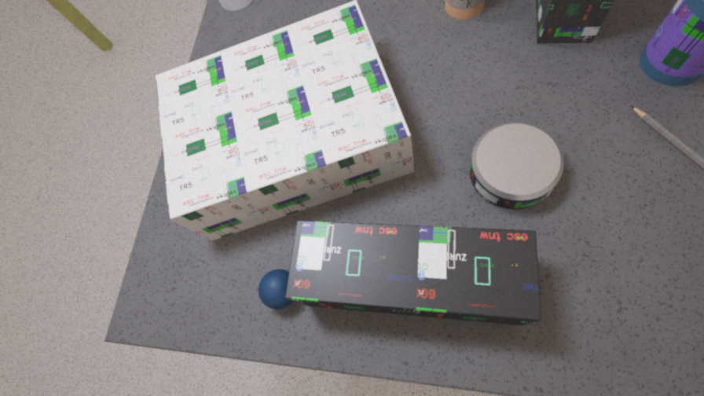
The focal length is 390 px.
What's the depth to the box at pixel (280,125)? Answer: about 38.8cm
distance from the box at pixel (280,125) to the ball at pixel (274,289)? Answer: about 16.1cm
Could you estimate how far the ball at pixel (274,289) is from the camera? Answer: about 37.4cm
Camera distance of pixel (285,83)? Answer: about 40.5cm
When you look at this picture and think about how far things are from the camera, which would you say is nearer, pixel (483,269) or pixel (511,149)? Answer: pixel (483,269)
